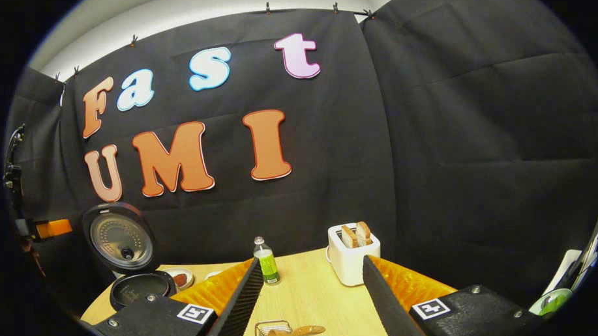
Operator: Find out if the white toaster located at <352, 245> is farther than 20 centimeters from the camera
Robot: yes
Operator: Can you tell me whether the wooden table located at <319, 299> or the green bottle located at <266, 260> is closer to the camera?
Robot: wooden table
